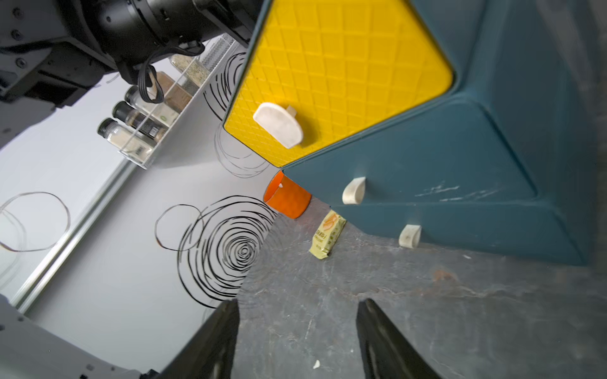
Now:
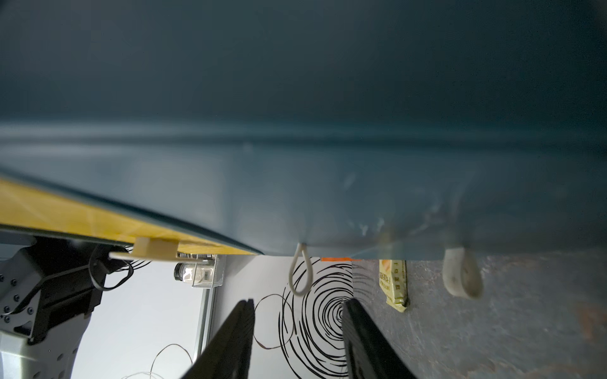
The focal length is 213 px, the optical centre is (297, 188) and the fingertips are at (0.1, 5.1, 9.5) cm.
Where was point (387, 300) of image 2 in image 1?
[312, 249]
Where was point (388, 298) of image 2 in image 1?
[315, 248]
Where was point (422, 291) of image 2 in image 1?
[346, 250]
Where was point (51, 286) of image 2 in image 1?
[60, 54]
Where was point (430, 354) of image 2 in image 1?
[332, 284]
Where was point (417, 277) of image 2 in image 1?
[346, 241]
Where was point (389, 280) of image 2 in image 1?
[324, 236]
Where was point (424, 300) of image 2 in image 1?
[345, 255]
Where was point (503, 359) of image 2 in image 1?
[386, 287]
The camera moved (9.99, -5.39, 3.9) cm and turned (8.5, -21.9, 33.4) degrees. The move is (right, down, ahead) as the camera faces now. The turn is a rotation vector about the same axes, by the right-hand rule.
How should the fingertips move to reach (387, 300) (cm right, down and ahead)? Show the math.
Match in image 1: (312, 249)
Lens distortion: small
Corrected for the turn = (312, 249) rotated by (-8.5, 21.9, -33.4) degrees = (449, 246)
Disparity in x = 449 - 387 = 62 px
Pixels from centre = 449 - 297 = 152 px
Depth = (focal length × move right - pixels from centre × move ahead) / disparity = (213 × 9.99 - 152 × 3.9) / 62 = (2127.87 - 592.8) / 62 = 1535.07 / 62 = 24.8 cm
Right of the camera ≈ 10.6 cm
Down from the camera ≈ 12.2 cm
Offset = (right, down, depth) - fingertips = (10.6, 12.2, 24.8) - (0.1, 5.1, 9.5) = (10.5, 7.1, 15.3) cm
Between the fingers? no
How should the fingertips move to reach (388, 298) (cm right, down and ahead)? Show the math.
Match in image 1: (315, 248)
Lens distortion: small
Corrected for the turn = (315, 248) rotated by (-8.5, 21.9, -33.4) degrees = (452, 243)
Disparity in x = 452 - 388 = 64 px
Pixels from centre = 452 - 297 = 155 px
Depth = (focal length × move right - pixels from centre × move ahead) / disparity = (213 × 9.99 - 155 × 3.9) / 64 = (2127.87 - 604.5) / 64 = 1523.37 / 64 = 23.8 cm
Right of the camera ≈ 10.2 cm
Down from the camera ≈ 11.6 cm
Offset = (right, down, depth) - fingertips = (10.2, 11.6, 23.8) - (0.1, 5.1, 9.5) = (10.1, 6.5, 14.3) cm
Between the fingers? no
